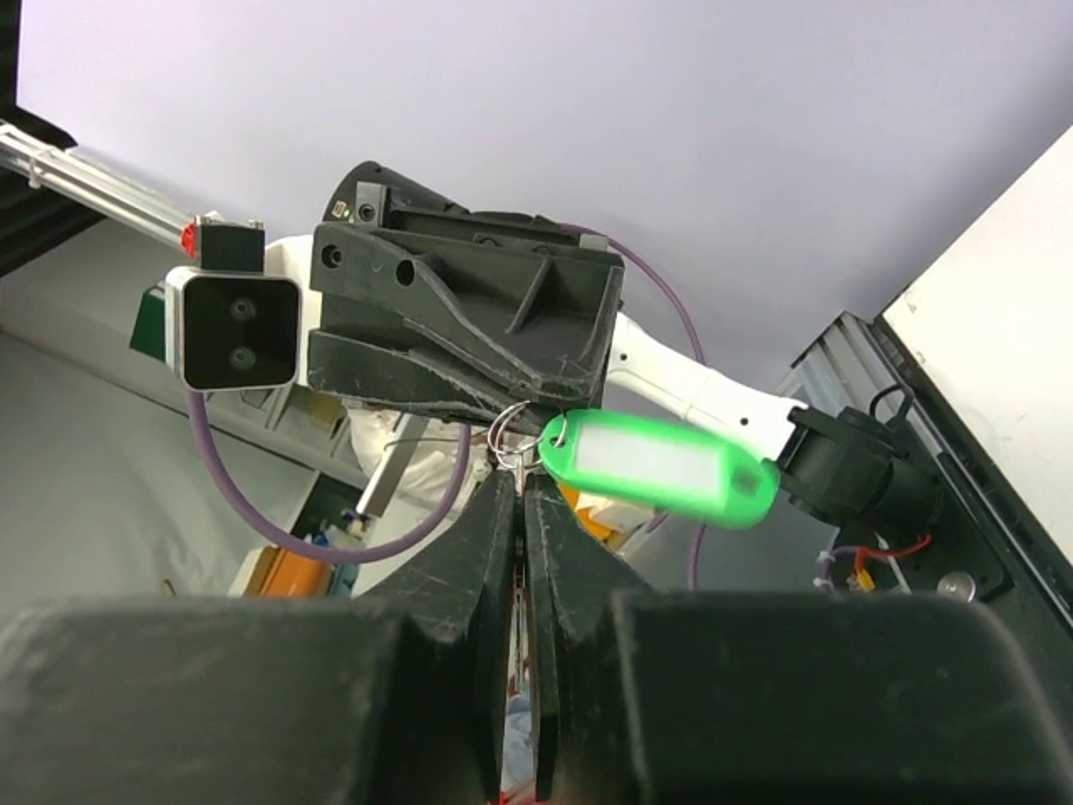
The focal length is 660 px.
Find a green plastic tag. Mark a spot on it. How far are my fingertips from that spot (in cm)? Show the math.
Where the fingertips would meet: at (519, 483), depth: about 14.9 cm
Green plastic tag: at (676, 468), depth: about 13.4 cm
Ahead = object depth - fingertip depth = 13.4 - 14.9 = -1.5 cm
Right of the fingertips: about 3.2 cm
Down from the fingertips: about -0.5 cm
Total distance = sqrt(ahead^2 + right^2 + down^2) = sqrt((-1.5)^2 + 3.2^2 + (-0.5)^2) = 3.6 cm
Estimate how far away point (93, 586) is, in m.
2.391
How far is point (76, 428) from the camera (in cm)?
279.7
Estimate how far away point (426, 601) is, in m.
0.076
